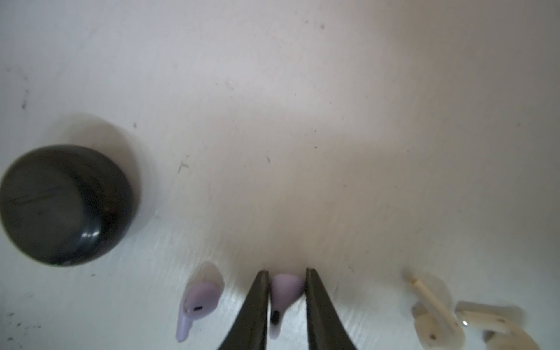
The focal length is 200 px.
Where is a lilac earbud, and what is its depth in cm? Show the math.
Location: (199, 302)
Edges: (182, 298), (202, 317)
Size in the image = sqrt((202 - 182)**2 + (317 - 298)**2) = 28 px
Physical size ~ 1.3 cm
Depth = focal length * physical size / size in the image = 200 * 1.3 / 28 = 9.3 cm
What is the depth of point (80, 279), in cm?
9.9
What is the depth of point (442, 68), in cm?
8.7
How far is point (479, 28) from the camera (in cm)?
8.5
